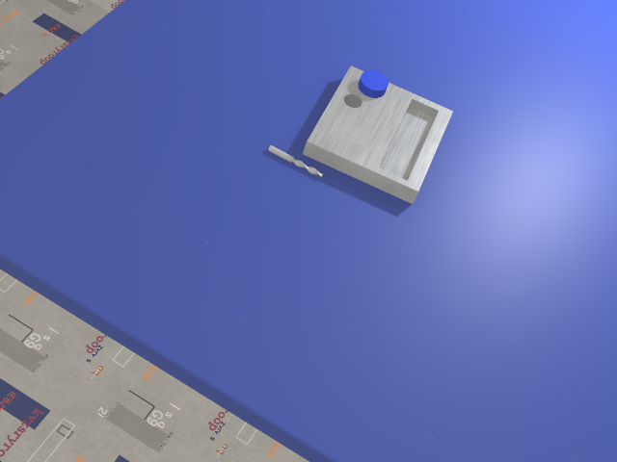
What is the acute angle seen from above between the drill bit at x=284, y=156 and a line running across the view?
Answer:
26°
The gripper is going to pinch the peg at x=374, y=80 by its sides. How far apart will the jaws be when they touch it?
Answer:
3.6 cm
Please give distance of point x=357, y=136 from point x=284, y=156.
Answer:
9.2 cm
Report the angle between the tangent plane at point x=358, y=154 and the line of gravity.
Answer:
90°
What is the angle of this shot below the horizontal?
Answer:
51°
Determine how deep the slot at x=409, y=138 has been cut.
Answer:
1.4 cm
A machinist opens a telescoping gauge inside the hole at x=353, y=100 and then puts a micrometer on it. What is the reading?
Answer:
2.4 cm
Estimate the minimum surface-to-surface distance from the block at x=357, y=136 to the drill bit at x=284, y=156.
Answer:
1.5 cm
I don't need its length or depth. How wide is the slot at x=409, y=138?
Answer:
3.7 cm
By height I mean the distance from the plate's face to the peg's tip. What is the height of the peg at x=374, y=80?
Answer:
1.3 cm
